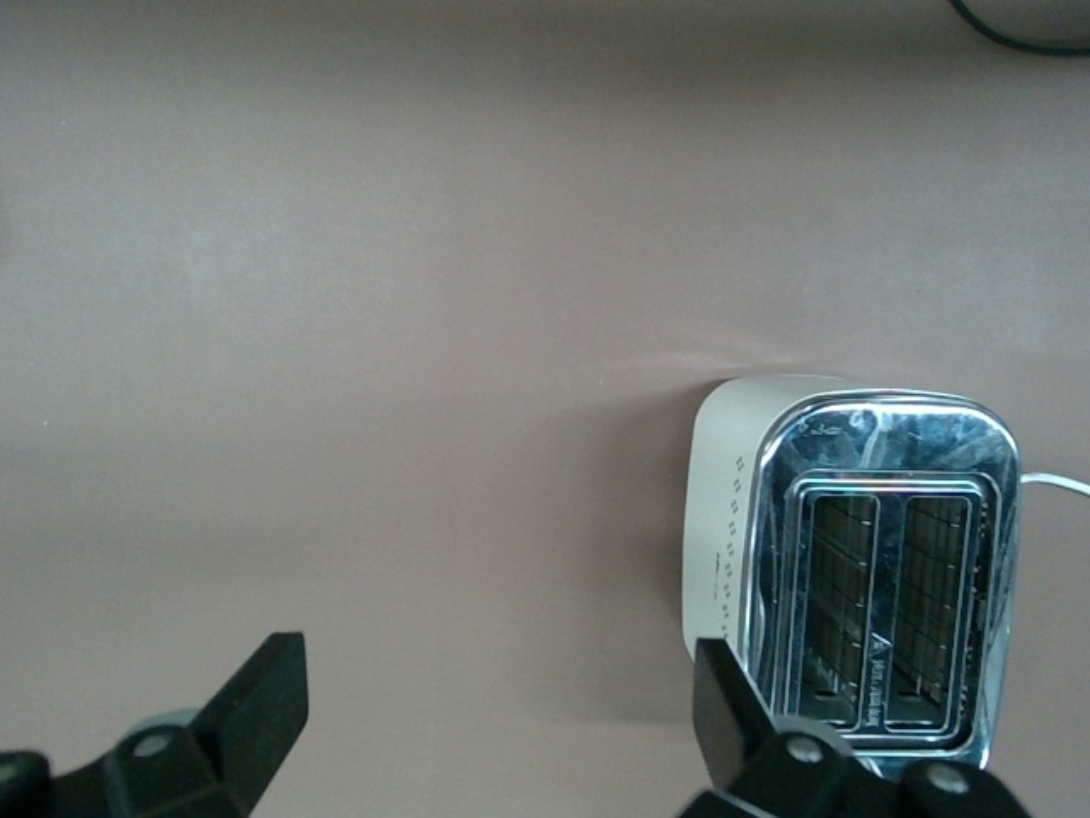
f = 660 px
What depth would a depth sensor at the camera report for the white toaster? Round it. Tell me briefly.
39 cm from the camera.
